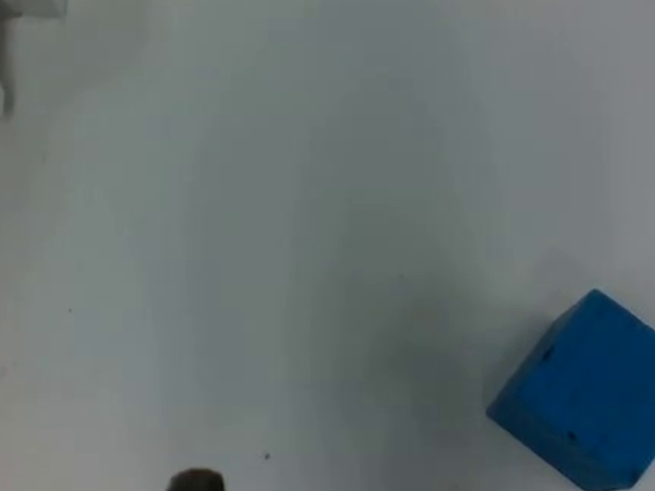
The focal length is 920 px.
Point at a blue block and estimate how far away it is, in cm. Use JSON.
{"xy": [601, 387], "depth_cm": 30.9}
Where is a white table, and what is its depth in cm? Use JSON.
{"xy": [313, 200], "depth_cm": 38.7}
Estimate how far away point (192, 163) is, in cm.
39.3
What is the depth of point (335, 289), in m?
0.376
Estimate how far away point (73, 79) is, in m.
0.406
